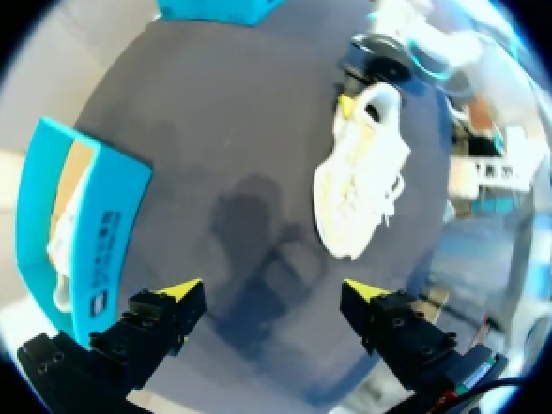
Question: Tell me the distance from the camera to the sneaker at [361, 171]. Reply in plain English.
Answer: The sneaker at [361, 171] is at a depth of 22.6 cm.

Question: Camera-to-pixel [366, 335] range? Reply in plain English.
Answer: In camera coordinates, pixel [366, 335] has a depth of 6.8 cm.

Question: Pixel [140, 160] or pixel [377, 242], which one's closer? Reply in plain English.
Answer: Of pixel [377, 242] and pixel [140, 160], the camera is closer to pixel [140, 160].

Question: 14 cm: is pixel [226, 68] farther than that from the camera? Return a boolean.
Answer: True

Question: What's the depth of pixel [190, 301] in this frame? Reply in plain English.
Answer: The picture puts pixel [190, 301] at a depth of 8.4 cm.

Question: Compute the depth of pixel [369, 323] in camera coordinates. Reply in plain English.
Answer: The camera sees pixel [369, 323] at a depth of 6.7 cm.

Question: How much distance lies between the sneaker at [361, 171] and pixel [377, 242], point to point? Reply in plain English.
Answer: The Euclidean distance from the sneaker at [361, 171] to pixel [377, 242] measures 18.0 cm.

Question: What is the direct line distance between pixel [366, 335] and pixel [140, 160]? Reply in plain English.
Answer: Measured in 3D, the distance from pixel [366, 335] to pixel [140, 160] is 38.1 cm.

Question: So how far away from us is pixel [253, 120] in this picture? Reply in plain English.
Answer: Pixel [253, 120] has a depth from the camera of 30.5 cm.

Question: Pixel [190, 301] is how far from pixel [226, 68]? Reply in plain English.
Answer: A straight line from pixel [226, 68] to pixel [190, 301] would be 39.3 cm long.

